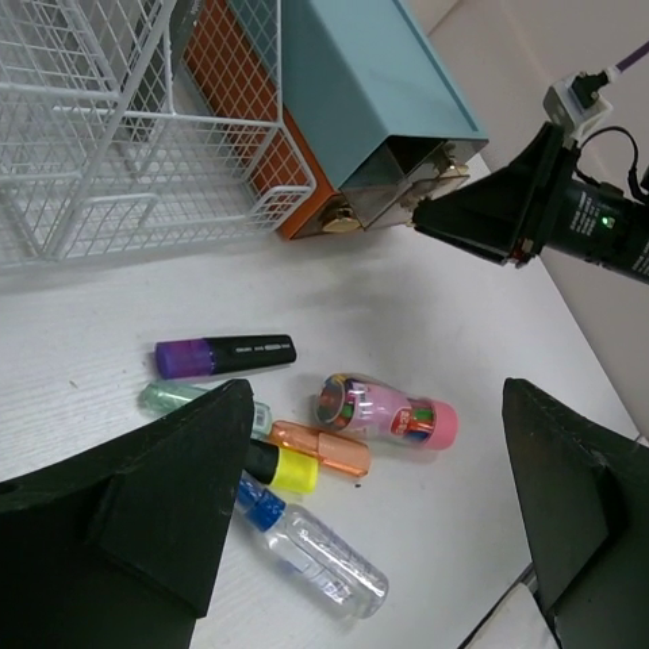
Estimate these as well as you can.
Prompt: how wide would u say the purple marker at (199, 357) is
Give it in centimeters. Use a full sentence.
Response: The real width of the purple marker at (199, 357) is roughly 2.5 cm.

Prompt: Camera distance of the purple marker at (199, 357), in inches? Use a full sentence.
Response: The z-distance from the camera to the purple marker at (199, 357) is 13.8 in.

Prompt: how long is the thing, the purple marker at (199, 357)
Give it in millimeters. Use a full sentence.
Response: The true length of the purple marker at (199, 357), not its pixel size, is 102 mm.

